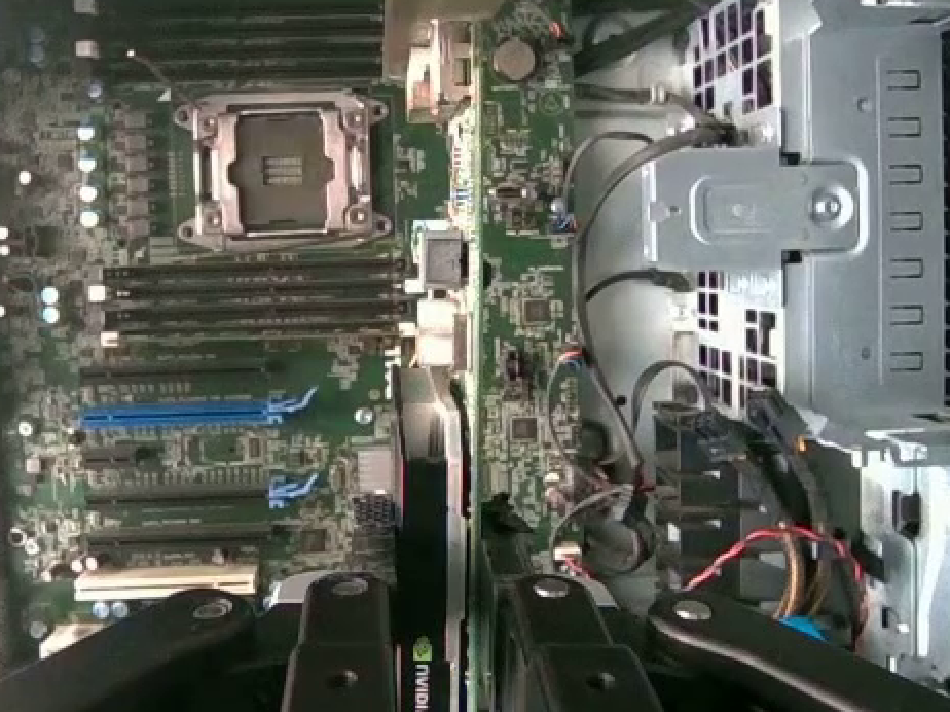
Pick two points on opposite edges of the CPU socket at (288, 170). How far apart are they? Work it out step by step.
Physical size ≈ 8.4 cm
Edges: (194, 173), (369, 168)
Size in the image = √((369 - 194)² + (173 - 168)²) = 175 px
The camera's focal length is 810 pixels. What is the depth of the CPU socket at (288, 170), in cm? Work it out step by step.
Depth = focal length · physical size / size in the image = 810 · 8.4 / 175 = 38.9 cm
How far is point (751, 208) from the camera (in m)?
0.321
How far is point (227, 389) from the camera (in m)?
0.394
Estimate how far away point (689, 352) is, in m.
0.415
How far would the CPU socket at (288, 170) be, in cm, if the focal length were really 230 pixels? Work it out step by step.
Depth = focal length · physical size / size in the image = 230 · 8.4 / 175 = 11.0 cm
